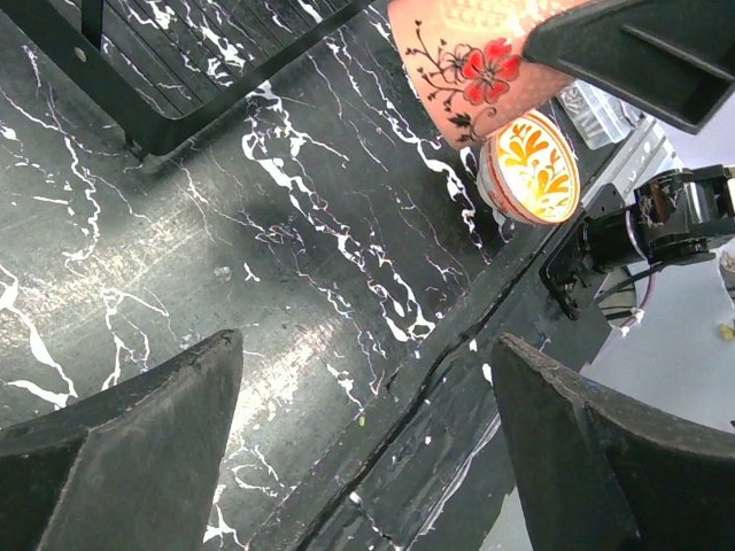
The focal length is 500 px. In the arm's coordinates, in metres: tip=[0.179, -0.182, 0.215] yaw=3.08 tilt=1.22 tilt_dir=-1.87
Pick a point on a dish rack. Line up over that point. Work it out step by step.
Dish rack: at (167, 60)
Going straight down, the gripper lands at: (193, 380)
Gap right in the image ≈ -0.042 m
Gap up in the image ≈ 0.223 m
Image right, in the arm's axes = (cos(yaw), sin(yaw)) = (cos(3.08), sin(3.08)) = (-0.998, 0.062)
Image up, in the arm's axes = (-sin(yaw), cos(yaw)) = (-0.062, -0.998)
Move = gap right * image right + gap up * image up = -0.042 * (-0.998, 0.062) + 0.223 * (-0.062, -0.998) = (0.028, -0.225) m
New position = tip + move = (0.179, -0.182) + (0.028, -0.225) = (0.207, -0.407) m
Distance to move = sqrt(0.028^2 + (-0.225)^2) = 0.227 m
Lined up before the move (within 0.02 m)? 0.227 >= 0.02, so no
